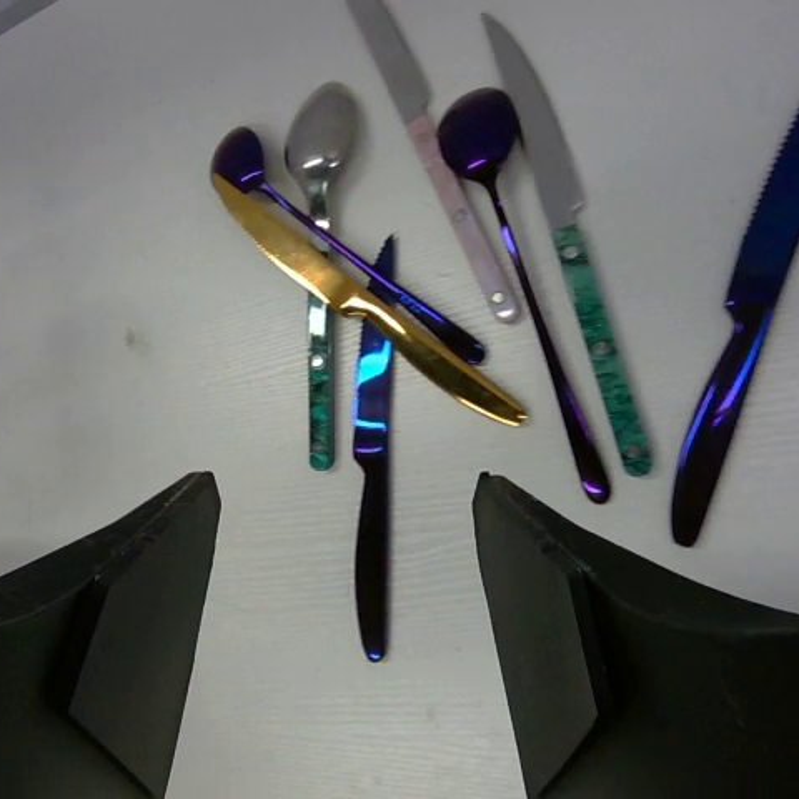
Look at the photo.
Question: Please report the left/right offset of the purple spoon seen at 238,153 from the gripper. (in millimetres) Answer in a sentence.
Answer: Centering the tool tip on the purple spoon seen at 238,153 calls for a sideways translation of 60 mm to the left.

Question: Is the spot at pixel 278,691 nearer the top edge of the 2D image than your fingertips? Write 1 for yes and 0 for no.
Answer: 0.

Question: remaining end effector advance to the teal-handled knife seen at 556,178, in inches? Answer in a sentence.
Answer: The along-axis distance from the fingertips to the teal-handled knife seen at 556,178 works out to 8 in.

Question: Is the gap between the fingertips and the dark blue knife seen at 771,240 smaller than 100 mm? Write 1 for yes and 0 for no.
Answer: 0

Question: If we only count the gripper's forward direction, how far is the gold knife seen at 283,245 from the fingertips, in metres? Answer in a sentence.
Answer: The remaining forward travel before the fingers are even with the gold knife seen at 283,245 is 0.21 m.

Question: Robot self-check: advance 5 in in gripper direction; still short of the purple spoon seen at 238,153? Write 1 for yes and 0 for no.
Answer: 1

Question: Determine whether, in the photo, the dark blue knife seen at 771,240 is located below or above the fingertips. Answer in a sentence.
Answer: In the photo, the dark blue knife seen at 771,240 is above the fingertips.

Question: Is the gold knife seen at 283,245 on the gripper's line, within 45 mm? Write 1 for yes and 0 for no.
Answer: 0

